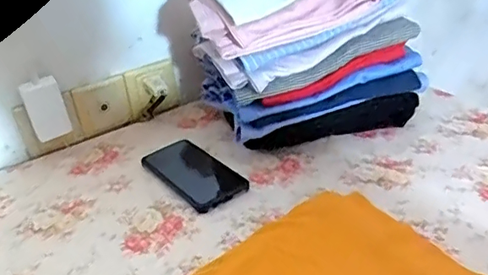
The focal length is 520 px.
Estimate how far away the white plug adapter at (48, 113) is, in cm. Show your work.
Edges: (37, 80), (59, 136)
True size across the view ≈ 8.8 cm
Apparent size = √((59 - 37)² + (136 - 80)²) = 60 px
Depth = focal length · true size / apparent size = 520 · 8.8 / 60 = 76.3 cm
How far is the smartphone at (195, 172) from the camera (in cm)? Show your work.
Edges: (141, 159), (248, 189)
True size across the view ≈ 14.8 cm
Apparent size = √((248 - 141)² + (189 - 159)²) = 111 px
Depth = focal length · true size / apparent size = 520 · 14.8 / 111 = 69.3 cm
